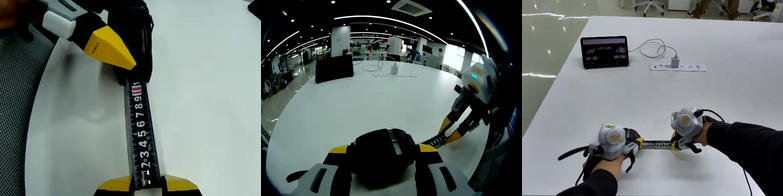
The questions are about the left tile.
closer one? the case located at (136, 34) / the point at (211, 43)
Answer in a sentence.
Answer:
Weighing the case located at (136, 34) against the point at (211, 43) for camera distance, the nearer is the case located at (136, 34).
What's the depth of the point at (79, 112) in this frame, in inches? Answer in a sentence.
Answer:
The estimated depth of the point at (79, 112) from the camera is 6.5 in.
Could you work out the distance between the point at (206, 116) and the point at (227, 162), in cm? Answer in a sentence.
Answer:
Going straight from the point at (206, 116) to the point at (227, 162) covers 5.7 cm.
